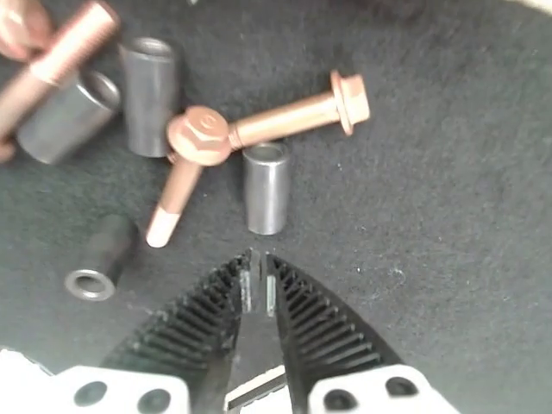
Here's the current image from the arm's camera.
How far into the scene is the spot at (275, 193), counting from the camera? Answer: 16.1 cm
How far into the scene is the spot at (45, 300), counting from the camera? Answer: 22.8 cm
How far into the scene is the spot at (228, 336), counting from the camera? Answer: 10.0 cm
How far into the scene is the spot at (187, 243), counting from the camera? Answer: 19.8 cm
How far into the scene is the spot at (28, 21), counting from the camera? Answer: 12.4 cm
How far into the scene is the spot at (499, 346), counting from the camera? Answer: 24.1 cm
